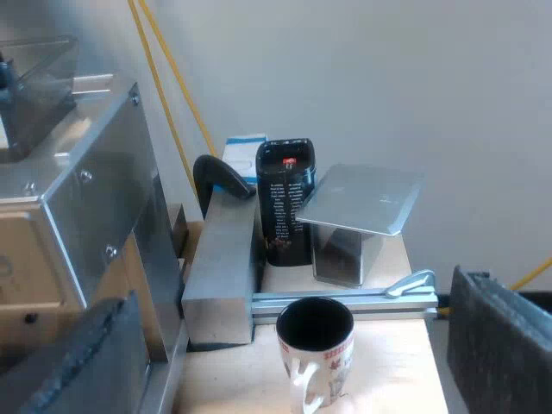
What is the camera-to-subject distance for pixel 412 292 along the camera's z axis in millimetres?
682

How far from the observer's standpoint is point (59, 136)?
41.9cm

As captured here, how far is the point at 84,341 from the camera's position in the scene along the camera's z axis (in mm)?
80

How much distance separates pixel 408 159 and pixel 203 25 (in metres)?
0.561

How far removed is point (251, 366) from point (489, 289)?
569 mm

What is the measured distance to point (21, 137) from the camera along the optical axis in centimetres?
39.0

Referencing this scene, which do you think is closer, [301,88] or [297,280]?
[297,280]

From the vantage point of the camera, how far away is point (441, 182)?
4.292 feet

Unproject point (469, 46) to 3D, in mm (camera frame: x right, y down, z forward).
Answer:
(389, -357, 1112)

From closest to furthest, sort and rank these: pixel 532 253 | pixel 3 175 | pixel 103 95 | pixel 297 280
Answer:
pixel 3 175
pixel 103 95
pixel 297 280
pixel 532 253

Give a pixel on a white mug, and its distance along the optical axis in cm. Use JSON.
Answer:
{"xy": [315, 354], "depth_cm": 51.2}

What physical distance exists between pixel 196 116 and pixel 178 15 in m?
0.219

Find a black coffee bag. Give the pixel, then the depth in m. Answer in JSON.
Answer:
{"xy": [287, 203], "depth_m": 0.720}

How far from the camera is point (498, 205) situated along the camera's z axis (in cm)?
134.6

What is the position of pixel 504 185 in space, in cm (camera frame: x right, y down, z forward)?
(54.7, -7.6, 131.2)

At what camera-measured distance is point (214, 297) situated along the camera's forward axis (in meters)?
0.619

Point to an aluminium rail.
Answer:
[345,299]

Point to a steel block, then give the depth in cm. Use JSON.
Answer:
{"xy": [220, 259], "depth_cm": 68.1}

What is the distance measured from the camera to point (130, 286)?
523 mm

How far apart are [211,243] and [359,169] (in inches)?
9.20

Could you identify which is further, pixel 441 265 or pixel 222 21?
pixel 441 265

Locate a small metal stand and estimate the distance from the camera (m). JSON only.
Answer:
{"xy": [358, 207], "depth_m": 0.665}
